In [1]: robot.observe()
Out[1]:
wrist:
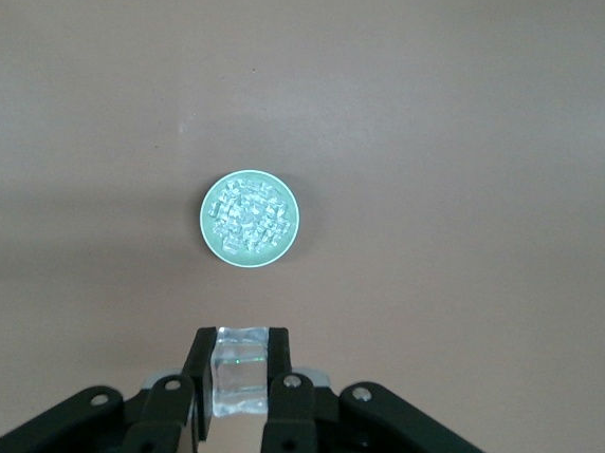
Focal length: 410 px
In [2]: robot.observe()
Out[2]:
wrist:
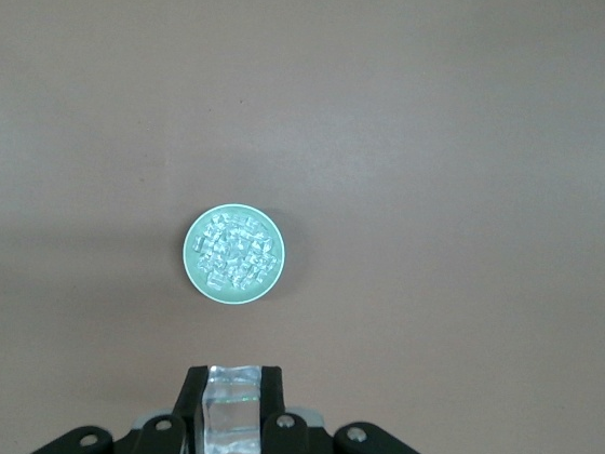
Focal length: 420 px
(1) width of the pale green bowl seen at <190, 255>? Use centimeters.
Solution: 13.8 centimeters
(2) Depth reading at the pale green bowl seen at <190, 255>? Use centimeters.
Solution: Looks like 57.0 centimeters.
